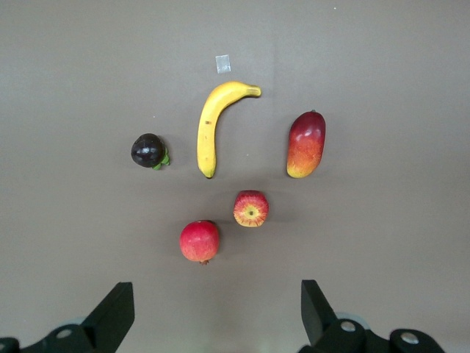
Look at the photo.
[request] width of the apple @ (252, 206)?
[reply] 0.063 metres
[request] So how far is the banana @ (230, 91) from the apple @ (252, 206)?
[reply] 0.207 metres
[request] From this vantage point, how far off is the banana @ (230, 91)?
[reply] 0.499 metres
